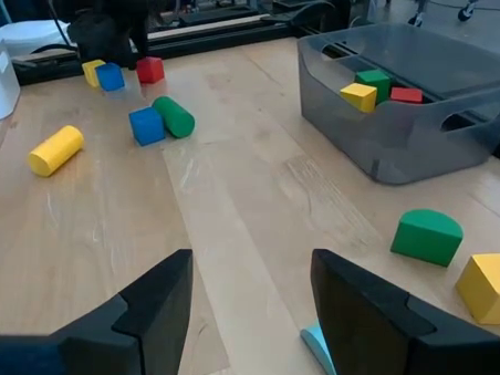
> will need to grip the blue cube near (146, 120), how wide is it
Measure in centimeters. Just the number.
3.3
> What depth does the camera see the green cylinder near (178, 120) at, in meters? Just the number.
0.404
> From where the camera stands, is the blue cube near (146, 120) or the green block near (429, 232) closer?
green block
